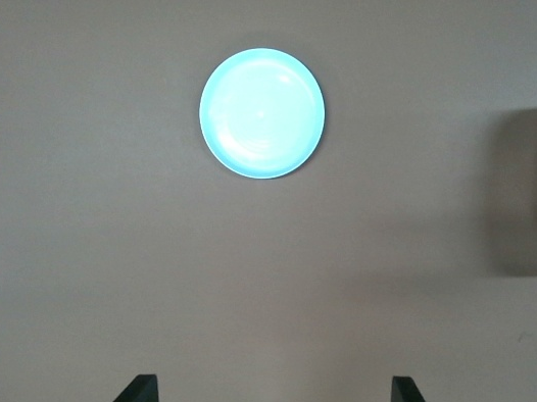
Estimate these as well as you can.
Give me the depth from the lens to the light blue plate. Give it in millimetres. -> 594
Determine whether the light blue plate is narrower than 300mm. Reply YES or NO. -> YES
